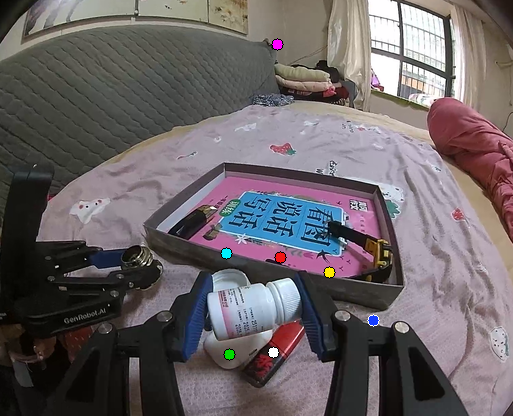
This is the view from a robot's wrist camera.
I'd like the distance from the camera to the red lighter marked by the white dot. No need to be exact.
0.14 metres.

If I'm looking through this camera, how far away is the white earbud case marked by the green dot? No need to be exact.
0.14 metres.

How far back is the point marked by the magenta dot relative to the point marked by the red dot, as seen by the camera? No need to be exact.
1.83 metres.

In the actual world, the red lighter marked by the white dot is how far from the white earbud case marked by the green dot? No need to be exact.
0.04 metres.

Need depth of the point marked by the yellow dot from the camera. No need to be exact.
0.21 metres.

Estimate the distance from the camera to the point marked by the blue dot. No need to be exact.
0.15 metres.

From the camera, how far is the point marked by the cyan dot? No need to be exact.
0.20 metres.

